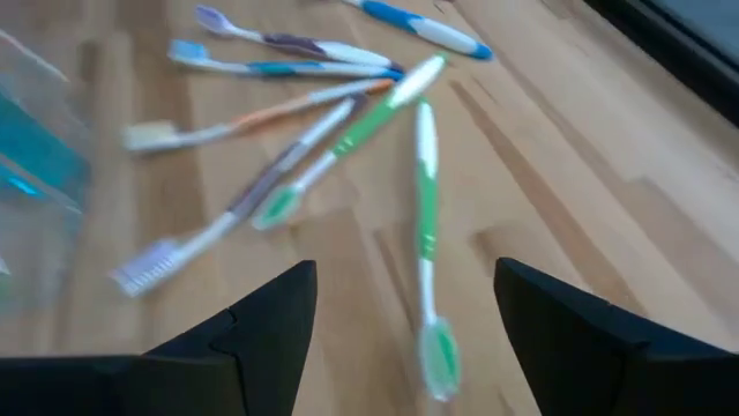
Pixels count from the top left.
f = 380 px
Can you tell how far the green-and-white toothbrush at (426, 227) is from the camera? Report lengths in millimeters. Tell me briefly. -> Approximately 204 mm.
Depth estimate for the point at (432, 58), please. Report lengths in millimeters. Tell me briefly. -> That's 272 mm.
How much distance lies between the green-and-white toothbrush at (426, 227) and the point at (285, 20), point to point? Report lengths in millimeters. Tell me briefly. -> It's about 235 mm.
Compare the point at (107, 253) with the point at (285, 20): which one is closer to the camera? Tell me briefly. -> The point at (107, 253) is closest.
depth of the point at (15, 52)
Report lengths in millimeters. Tell me briefly. -> Roughly 329 mm from the viewpoint.
Of the point at (149, 338) and the point at (588, 43), which has the smaller depth? Tell me briefly. -> It's the point at (149, 338).
is the point at (426, 28) further away than 150 mm from cam
Return a boolean. -> true
